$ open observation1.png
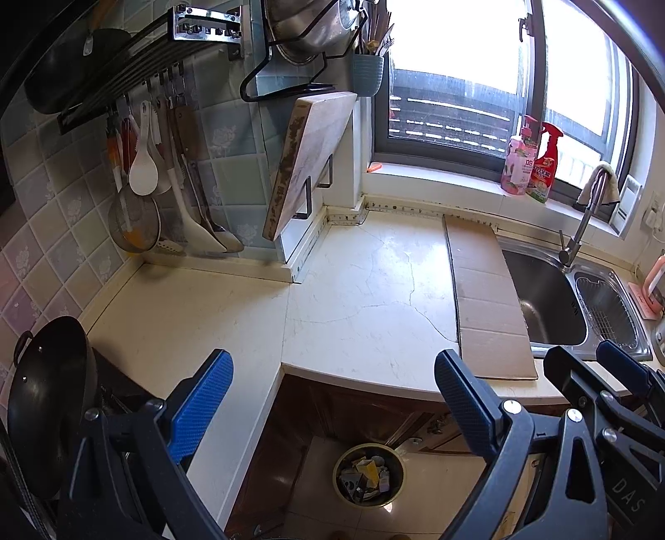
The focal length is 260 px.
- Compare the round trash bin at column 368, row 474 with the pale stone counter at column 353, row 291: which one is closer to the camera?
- The pale stone counter sits closer.
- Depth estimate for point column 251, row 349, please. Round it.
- Around 0.43 meters.
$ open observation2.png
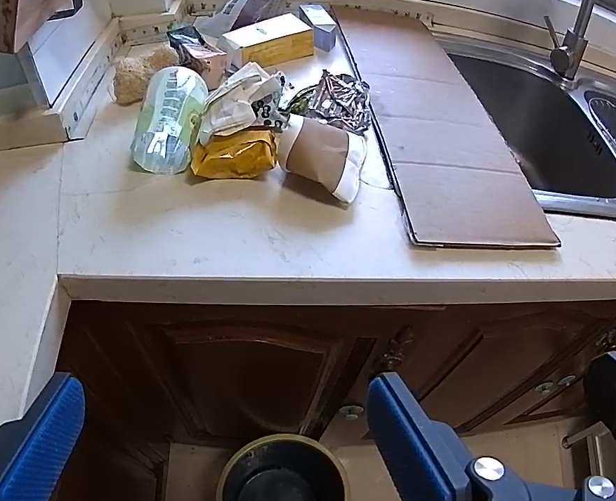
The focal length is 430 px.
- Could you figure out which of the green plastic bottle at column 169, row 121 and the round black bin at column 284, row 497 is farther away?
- That would be the round black bin.
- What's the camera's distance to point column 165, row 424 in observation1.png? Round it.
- Close to 0.06 meters.
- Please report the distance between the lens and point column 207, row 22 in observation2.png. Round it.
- 0.58 meters.
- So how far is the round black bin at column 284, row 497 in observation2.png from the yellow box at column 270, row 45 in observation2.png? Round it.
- Estimated: 0.89 meters.
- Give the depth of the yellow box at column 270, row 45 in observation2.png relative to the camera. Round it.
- About 0.52 meters.
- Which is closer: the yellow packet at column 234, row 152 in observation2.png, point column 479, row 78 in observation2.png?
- The yellow packet at column 234, row 152 in observation2.png is nearer the lens.
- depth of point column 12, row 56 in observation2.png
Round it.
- Approximately 0.34 meters.
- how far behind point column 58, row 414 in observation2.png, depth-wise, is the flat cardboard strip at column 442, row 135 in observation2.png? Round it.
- The flat cardboard strip at column 442, row 135 in observation2.png is 0.38 meters farther back.
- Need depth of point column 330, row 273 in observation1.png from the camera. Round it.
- Its depth is about 0.56 meters.
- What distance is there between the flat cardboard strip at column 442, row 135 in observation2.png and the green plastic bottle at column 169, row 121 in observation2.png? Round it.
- Somewhere around 0.29 meters.
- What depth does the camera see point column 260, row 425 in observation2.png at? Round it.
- Depth: 0.72 meters.
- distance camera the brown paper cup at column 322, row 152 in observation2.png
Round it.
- I'd say 0.38 meters.
